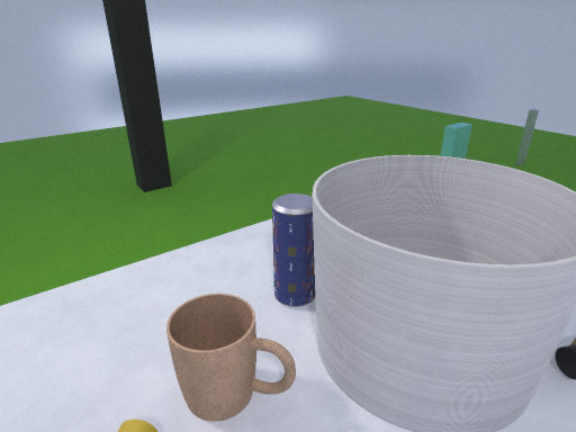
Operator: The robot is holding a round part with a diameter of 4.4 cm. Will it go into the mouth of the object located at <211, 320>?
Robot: Yes
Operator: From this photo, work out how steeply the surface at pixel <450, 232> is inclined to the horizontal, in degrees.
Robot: 87 deg
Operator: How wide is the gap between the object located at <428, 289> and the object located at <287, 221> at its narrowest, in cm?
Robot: 1.4 cm
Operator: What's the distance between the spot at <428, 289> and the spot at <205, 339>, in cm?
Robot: 22.4 cm
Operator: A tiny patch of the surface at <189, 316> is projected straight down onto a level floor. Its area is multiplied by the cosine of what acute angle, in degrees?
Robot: 89 deg
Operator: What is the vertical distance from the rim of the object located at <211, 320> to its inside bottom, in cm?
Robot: 8.4 cm
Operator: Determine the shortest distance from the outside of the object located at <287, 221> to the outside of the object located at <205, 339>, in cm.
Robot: 10.1 cm
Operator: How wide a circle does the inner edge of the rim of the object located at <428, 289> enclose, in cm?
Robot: 23.3 cm
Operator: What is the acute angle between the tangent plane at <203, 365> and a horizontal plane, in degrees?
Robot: 89 deg
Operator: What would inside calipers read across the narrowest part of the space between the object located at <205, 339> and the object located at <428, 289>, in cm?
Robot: 4.5 cm
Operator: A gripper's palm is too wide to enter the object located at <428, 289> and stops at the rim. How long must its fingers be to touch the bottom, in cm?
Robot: 16.9 cm
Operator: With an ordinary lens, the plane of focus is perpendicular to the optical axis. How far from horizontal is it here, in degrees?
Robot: 64 deg
